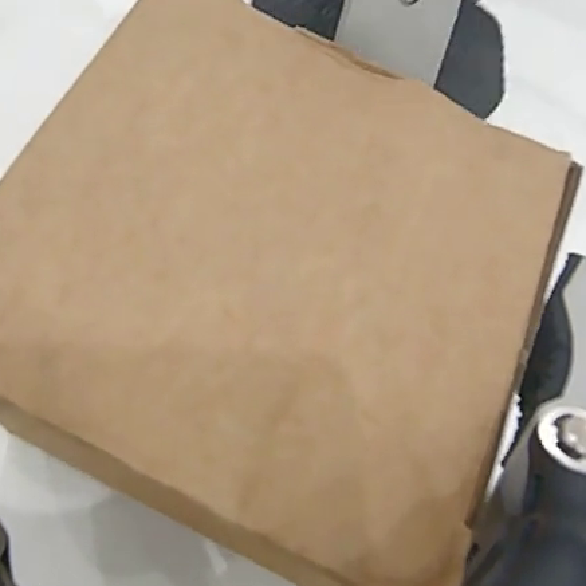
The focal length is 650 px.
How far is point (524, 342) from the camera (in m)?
0.099
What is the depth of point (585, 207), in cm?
20.6
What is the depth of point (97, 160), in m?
0.099
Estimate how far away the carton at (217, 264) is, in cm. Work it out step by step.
Physical size ≈ 8.3 cm
Edges: (11, 165), (505, 403)
Apparent size = sqrt((505 - 11)^2 + (403 - 165)^2) = 548 px
Depth = focal length * physical size / apparent size = 650 * 8.3 / 548 = 9.8 cm
